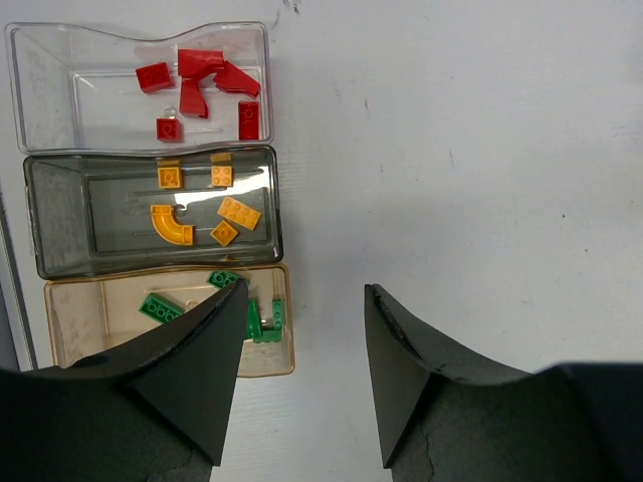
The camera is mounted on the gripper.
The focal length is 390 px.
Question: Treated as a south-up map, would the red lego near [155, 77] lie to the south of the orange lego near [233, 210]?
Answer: yes

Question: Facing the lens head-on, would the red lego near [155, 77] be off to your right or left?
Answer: right

